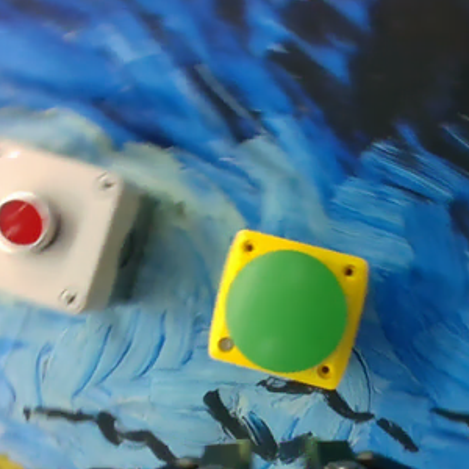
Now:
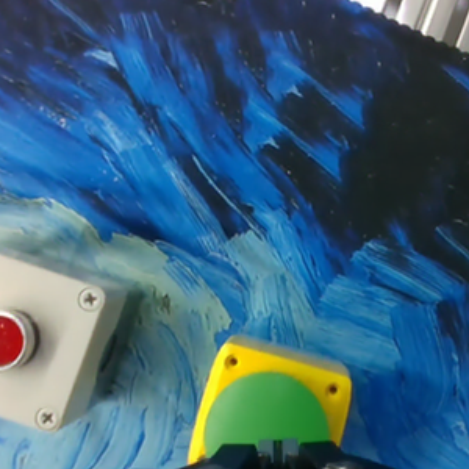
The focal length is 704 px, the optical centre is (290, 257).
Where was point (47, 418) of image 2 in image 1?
[71, 299]
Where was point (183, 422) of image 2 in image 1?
[202, 324]
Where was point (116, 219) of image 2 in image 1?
[128, 128]
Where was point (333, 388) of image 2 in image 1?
[350, 270]
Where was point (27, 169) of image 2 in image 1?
[39, 82]
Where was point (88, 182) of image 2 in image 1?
[98, 92]
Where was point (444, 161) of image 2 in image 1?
[451, 60]
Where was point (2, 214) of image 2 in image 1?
[16, 127]
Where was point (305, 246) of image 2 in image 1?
[315, 149]
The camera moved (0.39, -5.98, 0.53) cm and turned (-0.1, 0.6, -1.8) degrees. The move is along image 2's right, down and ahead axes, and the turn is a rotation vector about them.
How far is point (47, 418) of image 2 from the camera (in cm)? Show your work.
In image 1: (71, 299)
Lens distortion: small
Without the rotation = (71, 299) rotated by (0.1, -0.6, 1.8) degrees = (62, 291)
Parallax in y = 291 − 418 = -127 px
Pixels from centre = 291 − 257 = 34 px
Depth = (focal length × move down − pixels from centre × move ahead) / parallax = (704 × (-5.98) − 34 × 0.53) / (-127) = (-4209.92 − 18.02) / (-127) = -4227.94 / (-127) = 33.3 cm
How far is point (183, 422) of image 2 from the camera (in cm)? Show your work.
In image 1: (202, 324)
Lens distortion: small
Without the rotation = (202, 324) rotated by (0.1, -0.6, 1.8) degrees = (192, 320)
Parallax in y = 320 − 422 = -102 px
Pixels from centre = 320 − 257 = 63 px
Depth = (focal length × move down − pixels from centre × move ahead) / parallax = (704 × (-5.98) − 63 × 0.53) / (-102) = (-4209.92 − 33.39) / (-102) = -4243.31 / (-102) = 41.6 cm
